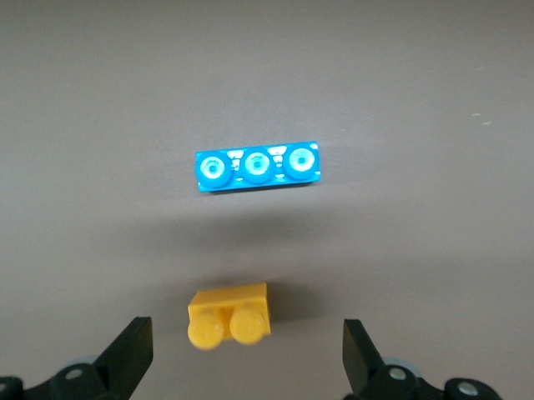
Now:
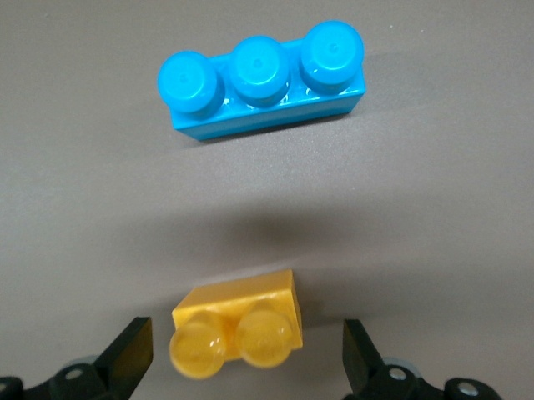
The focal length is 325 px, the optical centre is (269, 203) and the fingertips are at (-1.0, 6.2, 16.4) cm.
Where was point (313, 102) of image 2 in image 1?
[288, 183]
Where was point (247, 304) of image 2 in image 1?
[238, 304]
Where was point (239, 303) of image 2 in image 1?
[233, 303]
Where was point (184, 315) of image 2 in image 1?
[196, 309]
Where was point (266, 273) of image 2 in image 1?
[250, 284]
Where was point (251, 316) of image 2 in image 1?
[240, 312]
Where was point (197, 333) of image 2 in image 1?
[205, 321]
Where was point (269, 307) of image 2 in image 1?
[251, 307]
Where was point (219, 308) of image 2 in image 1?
[219, 306]
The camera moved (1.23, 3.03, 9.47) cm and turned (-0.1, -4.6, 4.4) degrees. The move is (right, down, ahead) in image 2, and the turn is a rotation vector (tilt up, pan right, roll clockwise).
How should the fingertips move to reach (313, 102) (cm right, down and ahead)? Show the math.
Match in image 1: (288, 183)
Lens distortion: small
With the camera's turn undone = (288, 183) rotated by (0.1, 4.6, -4.4) degrees = (313, 180)
Shift in y = 180 - 102 = 78 px
Pixels from centre = 180 - 203 = -23 px
Depth = (focal length * move down - pixels from centre * move ahead) / shift = (325 * 3.03 - (-23) * 9.47) / 78 = (984.75 - (-217.81)) / 78 = 1202.56 / 78 = 15.4 cm
Right of the camera = (x - centre x) * depth / focal length = (313 - 269) * 15.4 / 325 = 2.1 cm
Down from the camera = (y - centre y) * depth / focal length = (102 - 203) * 15.4 / 325 = -4.8 cm
Offset = (right, down, depth) - fingertips = (2.1, -4.8, 15.4) - (-1.0, 6.2, 16.4) = (3.1, -11.0, -1.0) cm
Between the fingers? no
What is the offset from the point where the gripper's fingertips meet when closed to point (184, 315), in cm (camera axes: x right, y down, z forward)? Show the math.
Match in image 1: (196, 309)
Lens distortion: small
With the camera's turn undone = (196, 309) rotated by (0.1, 4.6, -4.4) degrees = (231, 311)
Shift in x = 231 - 184 = 47 px
Pixels from centre = 231 - 269 = -38 px
Depth = (focal length * move right - pixels from centre * move ahead) / shift = (325 * 1.23 - (-38) * 9.47) / 47 = (399.75 - (-359.86)) / 47 = 759.61 / 47 = 16.2 cm
Right of the camera = (x - centre x) * depth / focal length = (184 - 269) * 16.2 / 325 = -4.2 cm
Down from the camera = (y - centre y) * depth / focal length = (315 - 203) * 16.2 / 325 = 5.6 cm
Offset = (right, down, depth) - fingertips = (-4.2, 5.6, 16.2) - (-1.0, 6.2, 16.4) = (-3.2, -0.6, -0.2) cm
Between the fingers? maybe
